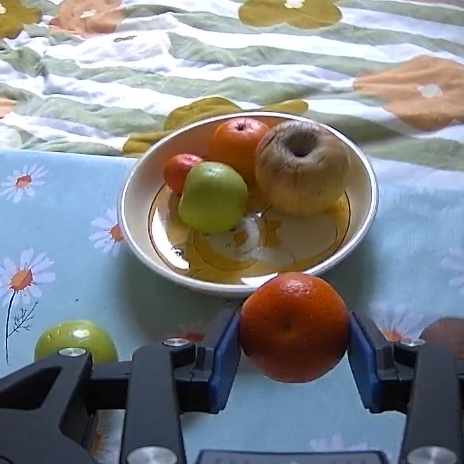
Grasp planning: width of the green apple at 215,194? Reply in plain English.
Answer: Maybe 1.9 in.
As seen in the photo, which lies farther from the camera: the tangerine at 293,327 or the green apple at 215,194? Reply in plain English.
Answer: Farther: the green apple
How wide do my fingers need to spread to hold the wrinkled brown apple at 303,162? Reply in plain English.
Answer: I'd say 2.7 in.
Before I do anything, I need to know how wide the tangerine at 293,327 is. Reply in plain English.
Answer: Approximately 1.2 in.
